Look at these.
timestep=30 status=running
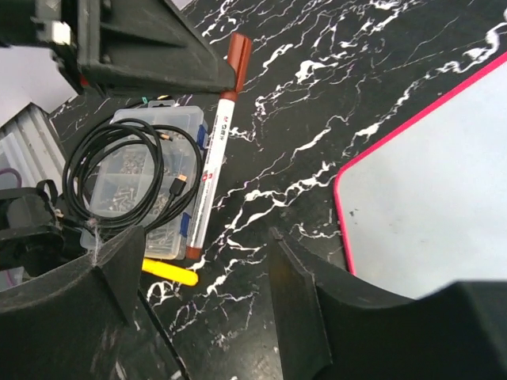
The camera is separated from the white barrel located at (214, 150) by 20.7 cm.
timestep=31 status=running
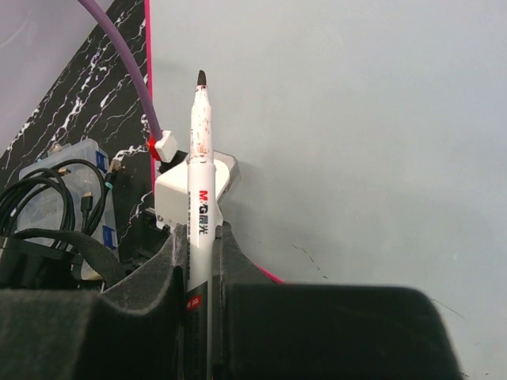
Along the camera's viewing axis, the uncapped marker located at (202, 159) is 11.9 cm out.
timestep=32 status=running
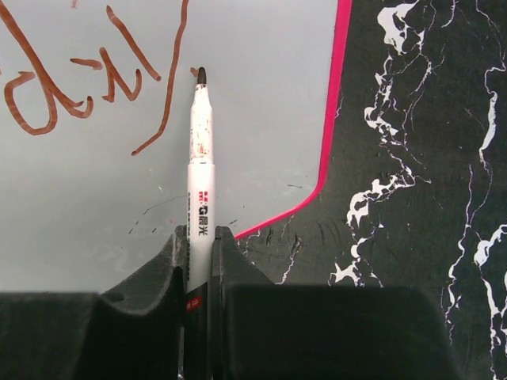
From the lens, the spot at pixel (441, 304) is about 27.9 cm away.
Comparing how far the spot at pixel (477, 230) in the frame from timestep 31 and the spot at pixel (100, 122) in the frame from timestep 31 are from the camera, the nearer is the spot at pixel (477, 230) in the frame from timestep 31.
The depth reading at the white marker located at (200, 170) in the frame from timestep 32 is 12.2 cm.
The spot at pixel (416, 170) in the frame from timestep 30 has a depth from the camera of 29.7 cm.
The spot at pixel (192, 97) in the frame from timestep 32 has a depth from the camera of 13.9 cm.
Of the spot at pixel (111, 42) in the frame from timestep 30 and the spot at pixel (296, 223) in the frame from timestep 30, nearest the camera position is the spot at pixel (111, 42) in the frame from timestep 30.
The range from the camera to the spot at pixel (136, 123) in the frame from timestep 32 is 13.6 cm.
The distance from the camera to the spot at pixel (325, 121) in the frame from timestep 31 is 28.4 cm.
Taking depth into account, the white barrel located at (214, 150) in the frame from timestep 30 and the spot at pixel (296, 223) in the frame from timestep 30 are 22.6 cm apart.
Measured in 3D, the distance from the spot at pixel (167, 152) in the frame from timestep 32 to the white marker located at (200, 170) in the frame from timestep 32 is 3.9 cm.
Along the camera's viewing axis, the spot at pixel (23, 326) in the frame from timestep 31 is 2.9 cm out.
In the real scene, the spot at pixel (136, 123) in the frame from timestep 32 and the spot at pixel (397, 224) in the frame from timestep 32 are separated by 22.0 cm, point to point.
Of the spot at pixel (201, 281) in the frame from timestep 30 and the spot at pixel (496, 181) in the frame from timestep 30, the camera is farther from the spot at pixel (201, 281) in the frame from timestep 30.
